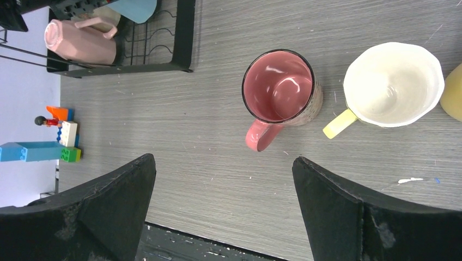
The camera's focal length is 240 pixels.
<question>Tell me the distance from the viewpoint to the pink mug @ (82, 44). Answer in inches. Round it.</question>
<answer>Depth: 18 inches.</answer>
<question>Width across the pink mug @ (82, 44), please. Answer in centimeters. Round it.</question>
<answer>8 centimeters</answer>
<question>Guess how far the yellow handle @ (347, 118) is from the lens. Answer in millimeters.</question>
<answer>255 millimeters, roughly.</answer>
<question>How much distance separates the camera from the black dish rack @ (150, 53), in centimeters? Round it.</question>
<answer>The black dish rack @ (150, 53) sits about 50 centimeters away.</answer>
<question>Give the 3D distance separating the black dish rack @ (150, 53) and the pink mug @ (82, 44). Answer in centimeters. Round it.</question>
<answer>I'd say 13 centimeters.</answer>
